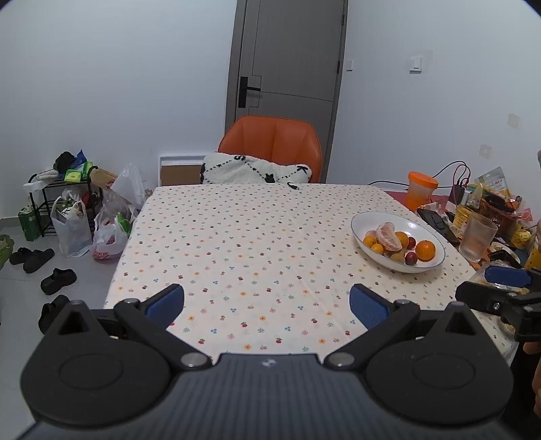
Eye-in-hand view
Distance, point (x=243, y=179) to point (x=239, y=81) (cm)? about 101.2 centimeters
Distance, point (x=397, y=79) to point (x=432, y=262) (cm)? about 127.8 centimeters
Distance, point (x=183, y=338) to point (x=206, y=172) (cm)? about 86.7 centimeters
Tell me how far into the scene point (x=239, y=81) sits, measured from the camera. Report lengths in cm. about 157.8 centimeters
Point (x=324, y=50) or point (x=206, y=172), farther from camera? point (x=324, y=50)
